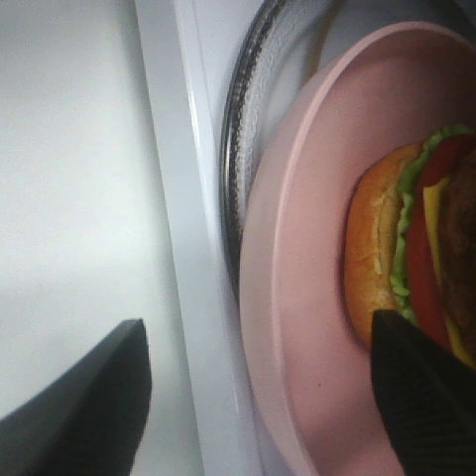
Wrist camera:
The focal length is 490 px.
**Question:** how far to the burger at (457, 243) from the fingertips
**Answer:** 3.5 in

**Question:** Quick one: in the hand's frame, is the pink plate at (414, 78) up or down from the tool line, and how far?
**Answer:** up by 2.0 in

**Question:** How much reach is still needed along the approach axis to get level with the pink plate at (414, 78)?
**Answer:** 5.0 in

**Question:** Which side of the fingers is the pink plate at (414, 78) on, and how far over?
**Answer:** right by 2.9 in

